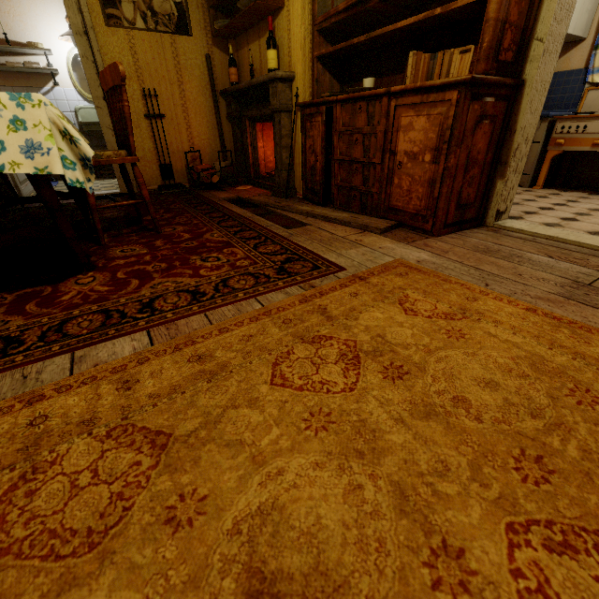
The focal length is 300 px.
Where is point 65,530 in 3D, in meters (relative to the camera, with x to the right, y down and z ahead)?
(-0.47, 0.46, 0.60)

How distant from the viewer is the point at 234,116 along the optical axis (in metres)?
4.23

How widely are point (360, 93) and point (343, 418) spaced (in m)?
2.53

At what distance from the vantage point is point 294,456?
0.72 meters

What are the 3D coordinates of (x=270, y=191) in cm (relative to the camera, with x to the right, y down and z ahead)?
(-40, -146, 403)

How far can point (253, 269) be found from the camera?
1731mm

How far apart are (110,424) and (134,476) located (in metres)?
0.20

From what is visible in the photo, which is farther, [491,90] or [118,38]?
[118,38]

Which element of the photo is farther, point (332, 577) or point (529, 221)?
point (529, 221)

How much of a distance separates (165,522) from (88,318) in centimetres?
102

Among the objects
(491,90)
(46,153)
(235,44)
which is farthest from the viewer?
(235,44)

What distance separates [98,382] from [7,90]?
6.90 metres

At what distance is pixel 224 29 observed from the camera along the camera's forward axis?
11.6 ft

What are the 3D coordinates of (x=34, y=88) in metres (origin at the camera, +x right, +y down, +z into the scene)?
(-4.53, -3.60, 5.11)

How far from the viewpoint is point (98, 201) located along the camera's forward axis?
3639 millimetres

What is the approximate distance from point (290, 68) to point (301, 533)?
381cm

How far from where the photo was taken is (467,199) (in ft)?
7.20

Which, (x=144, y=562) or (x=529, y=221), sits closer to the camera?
(x=144, y=562)

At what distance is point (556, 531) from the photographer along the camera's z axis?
577 mm

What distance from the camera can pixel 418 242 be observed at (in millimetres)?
2086

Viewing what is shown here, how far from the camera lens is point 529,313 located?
125 cm

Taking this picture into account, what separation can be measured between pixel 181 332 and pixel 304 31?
10.5 feet

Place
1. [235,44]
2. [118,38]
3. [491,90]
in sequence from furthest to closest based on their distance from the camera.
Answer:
[235,44]
[118,38]
[491,90]
